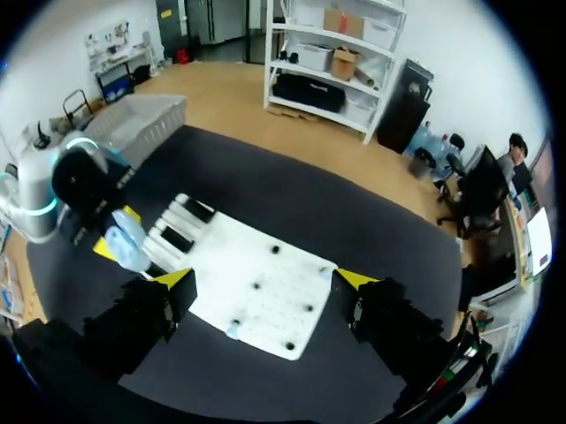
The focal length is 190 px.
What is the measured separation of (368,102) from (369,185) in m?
0.869

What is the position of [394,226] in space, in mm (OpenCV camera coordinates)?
(246, 40, 312)

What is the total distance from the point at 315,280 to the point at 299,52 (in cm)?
173.6

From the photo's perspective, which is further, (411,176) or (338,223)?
(411,176)

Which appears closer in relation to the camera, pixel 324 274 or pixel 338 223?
pixel 324 274

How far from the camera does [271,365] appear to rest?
0.611 feet

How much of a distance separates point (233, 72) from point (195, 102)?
1133 millimetres

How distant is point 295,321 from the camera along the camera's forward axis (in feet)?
0.722

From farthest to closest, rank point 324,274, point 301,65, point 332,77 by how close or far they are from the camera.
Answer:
1. point 301,65
2. point 332,77
3. point 324,274

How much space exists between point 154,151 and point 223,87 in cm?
224.8

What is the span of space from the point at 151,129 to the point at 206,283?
35.8 centimetres

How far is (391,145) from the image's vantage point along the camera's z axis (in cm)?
155.2

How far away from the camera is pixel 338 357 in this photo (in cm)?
19.2

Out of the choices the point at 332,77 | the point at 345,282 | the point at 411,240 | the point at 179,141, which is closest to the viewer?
the point at 345,282

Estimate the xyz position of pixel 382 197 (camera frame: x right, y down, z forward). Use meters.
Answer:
(0.237, -0.019, 0.348)

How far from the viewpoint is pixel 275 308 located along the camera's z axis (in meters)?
0.228

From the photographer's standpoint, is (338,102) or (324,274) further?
(338,102)

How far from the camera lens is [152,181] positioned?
335mm

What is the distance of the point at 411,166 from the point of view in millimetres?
1408

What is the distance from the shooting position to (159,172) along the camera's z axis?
348 mm

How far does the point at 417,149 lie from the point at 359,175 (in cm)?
73.0

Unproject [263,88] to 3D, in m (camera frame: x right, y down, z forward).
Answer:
(-0.101, -1.517, 2.074)

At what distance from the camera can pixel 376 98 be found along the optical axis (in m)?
1.395
